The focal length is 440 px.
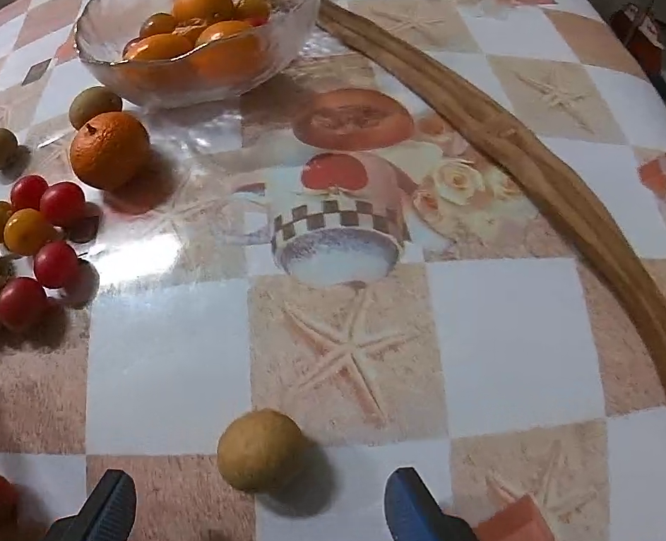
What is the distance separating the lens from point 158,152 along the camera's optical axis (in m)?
0.186

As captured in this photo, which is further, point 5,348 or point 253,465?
point 5,348

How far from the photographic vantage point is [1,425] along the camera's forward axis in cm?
13.4

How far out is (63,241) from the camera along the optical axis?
0.555 ft

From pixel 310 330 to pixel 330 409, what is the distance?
2.8 centimetres

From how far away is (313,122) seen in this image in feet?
0.618

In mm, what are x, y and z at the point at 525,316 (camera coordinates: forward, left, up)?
(149, -72, -13)

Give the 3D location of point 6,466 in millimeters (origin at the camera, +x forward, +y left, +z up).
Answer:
(127, 133, -75)

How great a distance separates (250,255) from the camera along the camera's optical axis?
16.1 cm

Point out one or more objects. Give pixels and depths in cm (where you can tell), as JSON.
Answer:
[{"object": "glass bowl", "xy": [105, 35]}, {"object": "tan round fruit", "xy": [259, 451], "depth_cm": 11.1}]

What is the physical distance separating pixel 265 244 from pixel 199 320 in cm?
3.8

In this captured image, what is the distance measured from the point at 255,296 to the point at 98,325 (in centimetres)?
6.4

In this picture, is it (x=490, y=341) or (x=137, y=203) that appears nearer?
(x=490, y=341)

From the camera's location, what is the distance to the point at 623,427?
13.1 centimetres

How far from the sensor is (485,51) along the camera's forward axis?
21.2cm

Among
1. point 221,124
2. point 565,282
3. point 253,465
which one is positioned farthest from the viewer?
point 221,124

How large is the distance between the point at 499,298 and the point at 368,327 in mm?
51

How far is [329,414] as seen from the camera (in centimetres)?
13.6
